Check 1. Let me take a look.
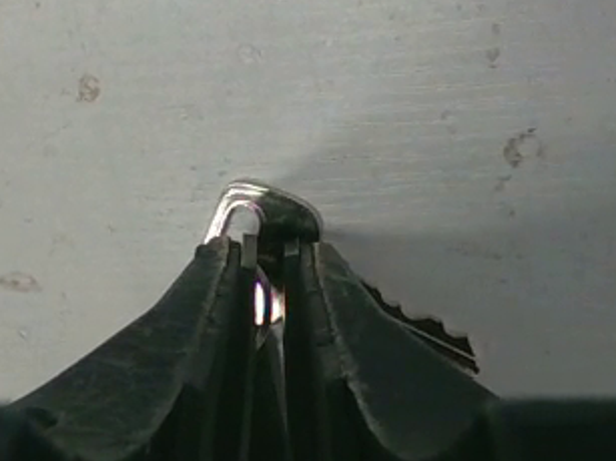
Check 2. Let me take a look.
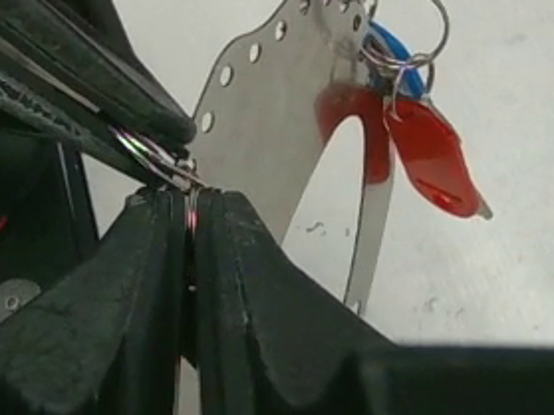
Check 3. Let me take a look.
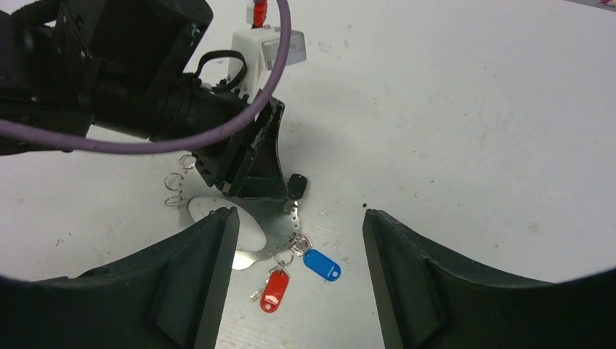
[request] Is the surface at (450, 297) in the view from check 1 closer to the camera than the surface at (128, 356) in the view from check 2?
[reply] No.
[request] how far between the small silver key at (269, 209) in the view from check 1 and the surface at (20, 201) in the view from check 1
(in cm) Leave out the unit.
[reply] 5.2
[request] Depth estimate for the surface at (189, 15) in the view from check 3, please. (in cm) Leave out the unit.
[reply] 19.1
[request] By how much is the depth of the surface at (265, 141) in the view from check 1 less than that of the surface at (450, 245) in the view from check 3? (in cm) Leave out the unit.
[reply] 23.0
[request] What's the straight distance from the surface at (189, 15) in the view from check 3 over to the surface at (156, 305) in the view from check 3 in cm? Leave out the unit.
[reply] 17.9
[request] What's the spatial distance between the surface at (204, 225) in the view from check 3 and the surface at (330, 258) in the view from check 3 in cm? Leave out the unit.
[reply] 28.6
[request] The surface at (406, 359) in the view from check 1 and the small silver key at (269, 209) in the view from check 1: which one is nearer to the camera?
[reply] surface at (406, 359) in the view from check 1
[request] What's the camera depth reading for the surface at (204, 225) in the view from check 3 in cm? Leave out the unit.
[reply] 11.4
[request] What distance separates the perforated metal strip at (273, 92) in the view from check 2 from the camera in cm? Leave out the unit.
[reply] 16.6
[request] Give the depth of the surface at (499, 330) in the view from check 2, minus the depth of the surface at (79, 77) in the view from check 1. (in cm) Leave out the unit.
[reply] 24.2
